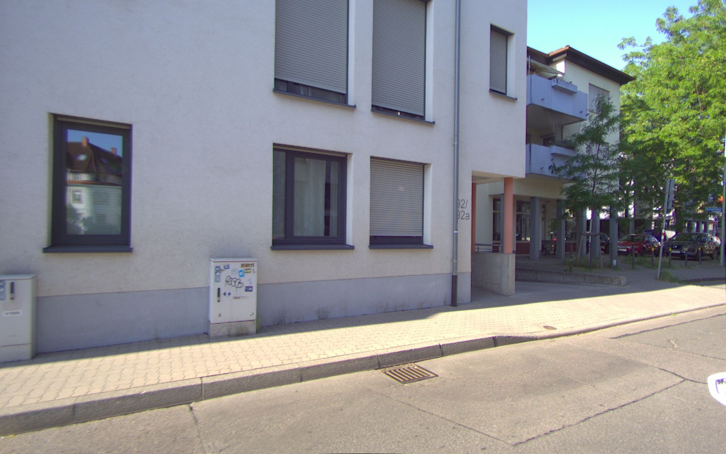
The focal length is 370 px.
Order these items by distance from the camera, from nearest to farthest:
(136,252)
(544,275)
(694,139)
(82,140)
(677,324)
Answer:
(136,252) → (677,324) → (82,140) → (544,275) → (694,139)

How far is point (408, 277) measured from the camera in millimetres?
7066

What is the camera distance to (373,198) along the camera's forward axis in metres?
6.86

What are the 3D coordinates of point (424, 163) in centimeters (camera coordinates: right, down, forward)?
(116, -126, 740)

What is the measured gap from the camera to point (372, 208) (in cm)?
687

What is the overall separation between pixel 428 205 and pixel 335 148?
7.03ft

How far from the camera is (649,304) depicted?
8.29 m

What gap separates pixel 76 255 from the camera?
4485 millimetres

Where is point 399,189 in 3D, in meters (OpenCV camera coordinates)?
(0.65, -0.75, 7.18)

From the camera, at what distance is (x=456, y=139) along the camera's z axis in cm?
766

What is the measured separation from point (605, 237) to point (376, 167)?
65.6 feet

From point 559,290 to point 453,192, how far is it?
420 cm

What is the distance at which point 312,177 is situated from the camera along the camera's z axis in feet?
21.4

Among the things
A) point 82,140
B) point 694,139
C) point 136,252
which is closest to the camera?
point 136,252

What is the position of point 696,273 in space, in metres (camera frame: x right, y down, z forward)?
(11.82, 1.51, 13.30)

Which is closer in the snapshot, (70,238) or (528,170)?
(70,238)

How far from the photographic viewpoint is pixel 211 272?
196 inches

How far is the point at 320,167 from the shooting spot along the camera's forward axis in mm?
6651

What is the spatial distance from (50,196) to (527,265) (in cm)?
1313

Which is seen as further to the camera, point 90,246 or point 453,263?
point 453,263

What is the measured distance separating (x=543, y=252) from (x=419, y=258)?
608 inches

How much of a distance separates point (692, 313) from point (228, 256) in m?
8.76

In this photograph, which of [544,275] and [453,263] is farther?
[544,275]
